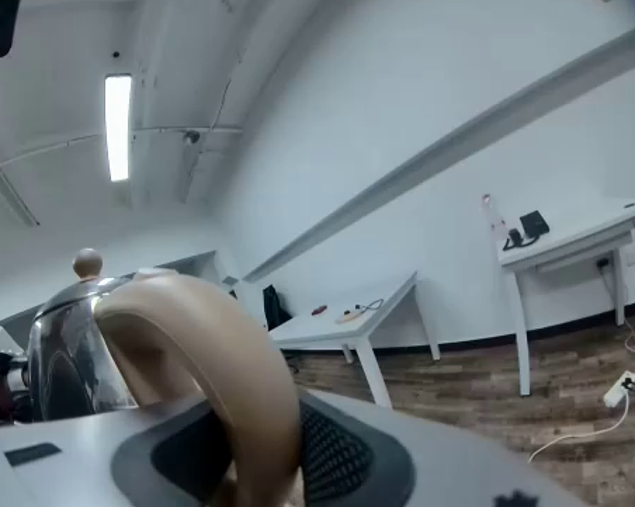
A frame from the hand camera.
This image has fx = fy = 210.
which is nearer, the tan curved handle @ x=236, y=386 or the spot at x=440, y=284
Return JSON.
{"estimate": "tan curved handle @ x=236, y=386"}
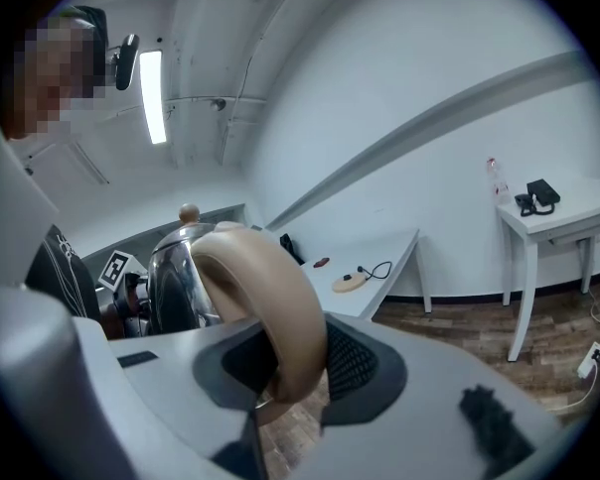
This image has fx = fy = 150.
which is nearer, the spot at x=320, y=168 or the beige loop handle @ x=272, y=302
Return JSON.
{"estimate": "beige loop handle @ x=272, y=302"}
